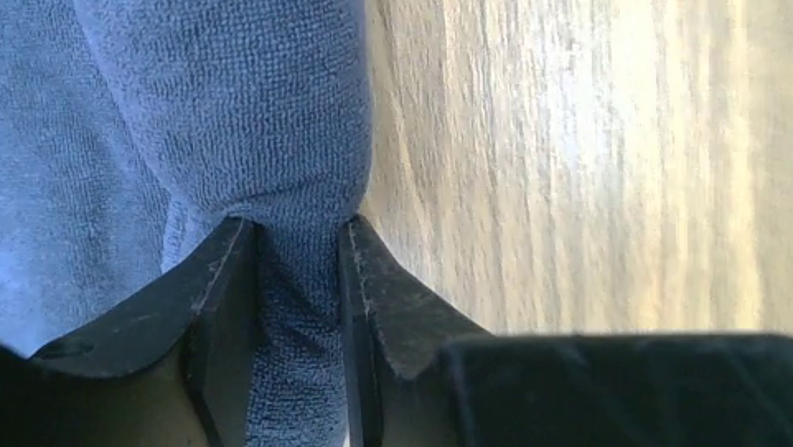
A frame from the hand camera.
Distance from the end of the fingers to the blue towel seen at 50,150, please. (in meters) 0.072 m
